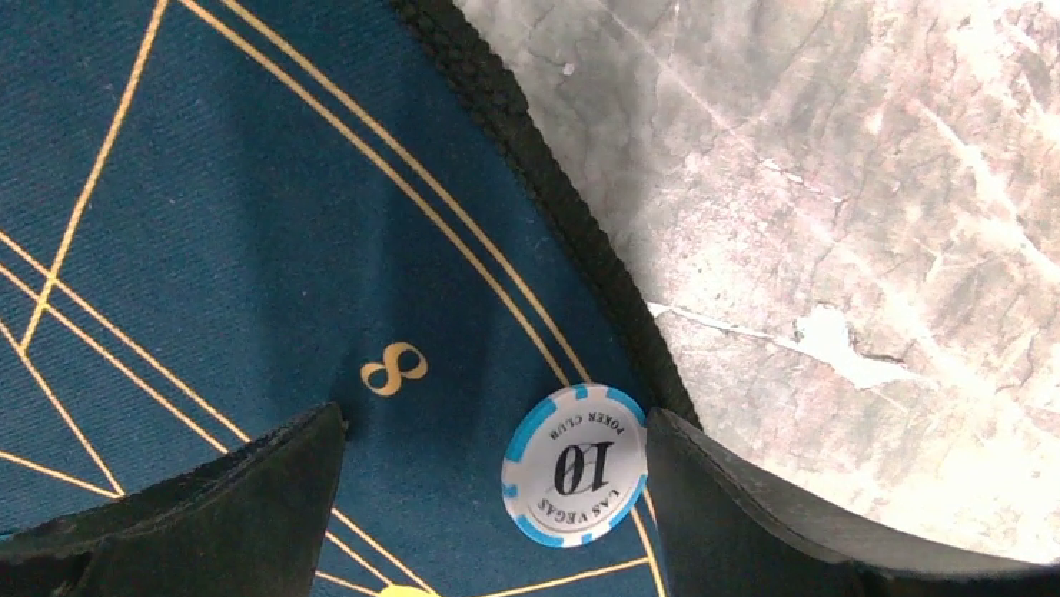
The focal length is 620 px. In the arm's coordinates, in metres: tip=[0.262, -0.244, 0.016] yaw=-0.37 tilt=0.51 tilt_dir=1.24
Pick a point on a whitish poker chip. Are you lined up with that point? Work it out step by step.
Whitish poker chip: at (572, 476)
Spot straight below the gripper: (494, 417)
Error right in the picture ~ 0.020 m
Error up in the picture ~ -0.015 m
Picture right, in the arm's axes = (cos(yaw), sin(yaw)) = (cos(-0.37), sin(-0.37)) = (0.932, -0.362)
Picture up, in the arm's axes = (-sin(yaw), cos(yaw)) = (0.362, 0.932)
Move = error right * picture right + error up * picture up = 0.020 * (0.932, -0.362) + (-0.015) * (0.362, 0.932) = (0.013, -0.021) m
Goal = tip + move = (0.262, -0.244) + (0.013, -0.021) = (0.275, -0.265) m
Distance to move = sqrt(0.013**2 + (-0.021)**2) = 0.025 m
Lined up (within 0.02 m)? 0.025 >= 0.02, so no
